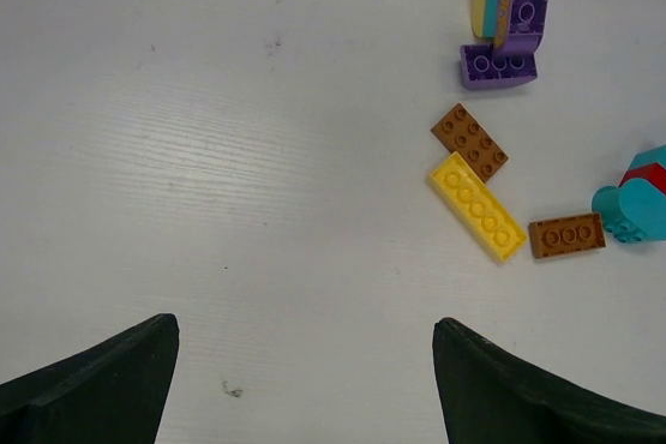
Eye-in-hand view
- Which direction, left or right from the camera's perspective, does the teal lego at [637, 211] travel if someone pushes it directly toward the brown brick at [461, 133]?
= left
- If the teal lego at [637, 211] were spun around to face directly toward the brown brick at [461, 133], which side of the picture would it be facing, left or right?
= left
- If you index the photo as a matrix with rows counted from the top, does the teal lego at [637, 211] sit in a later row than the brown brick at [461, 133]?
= yes
